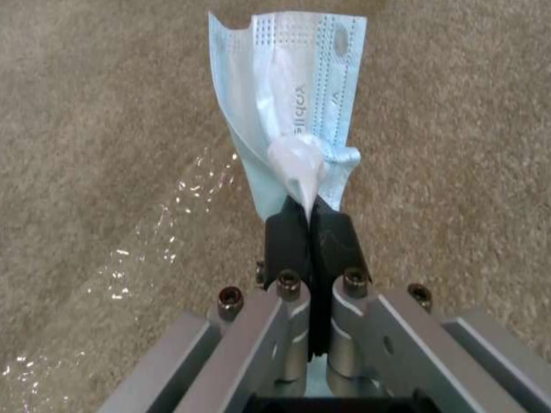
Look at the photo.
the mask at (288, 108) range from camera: 5 inches.
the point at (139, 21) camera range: 12 inches.
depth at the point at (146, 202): 8 inches.
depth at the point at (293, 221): 5 inches.
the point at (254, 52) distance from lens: 5 inches.
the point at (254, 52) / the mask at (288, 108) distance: 1 inch.
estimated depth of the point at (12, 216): 8 inches.
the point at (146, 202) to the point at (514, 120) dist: 10 inches.
